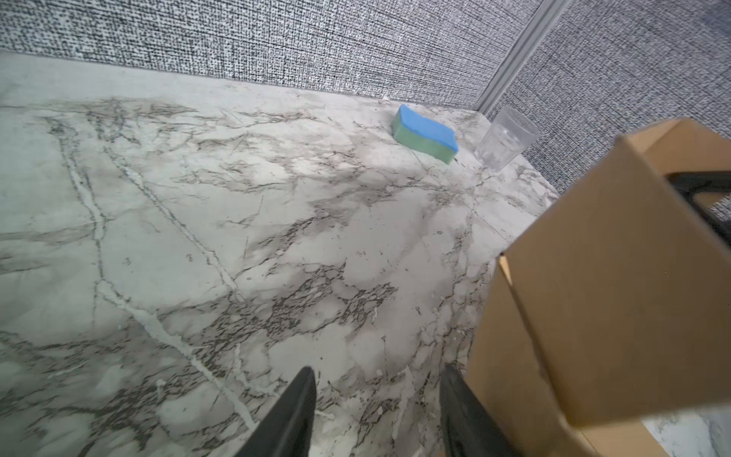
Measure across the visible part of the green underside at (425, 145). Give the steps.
True size ≈ 11.6 cm
Opposite edges: (391, 124), (450, 161)
Size in pixels = √((450 − 391)² + (161 − 124)²) = 70 px
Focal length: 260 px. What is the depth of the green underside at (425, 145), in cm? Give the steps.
Distance = focal length × true size ÷ size in pixels = 260 × 11.6 ÷ 70 = 43.1 cm
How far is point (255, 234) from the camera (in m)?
0.223
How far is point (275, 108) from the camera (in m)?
0.335
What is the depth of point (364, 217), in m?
0.290
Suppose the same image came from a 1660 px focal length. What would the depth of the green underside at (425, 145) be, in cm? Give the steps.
Distance = focal length × true size ÷ size in pixels = 1660 × 11.6 ÷ 70 = 275.1 cm
